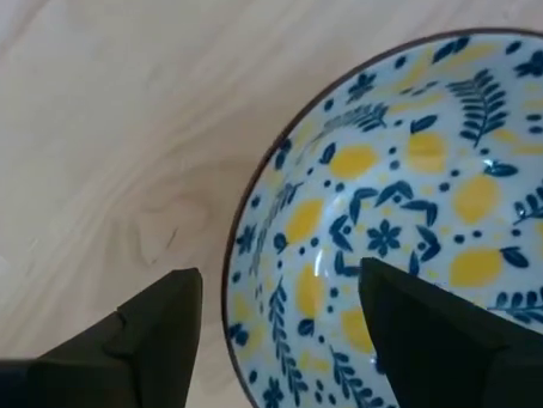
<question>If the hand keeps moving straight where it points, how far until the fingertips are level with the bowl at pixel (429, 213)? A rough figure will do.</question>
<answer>0.04 m</answer>
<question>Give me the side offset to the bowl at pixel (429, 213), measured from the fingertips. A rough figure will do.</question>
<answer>Right: 0.06 m</answer>
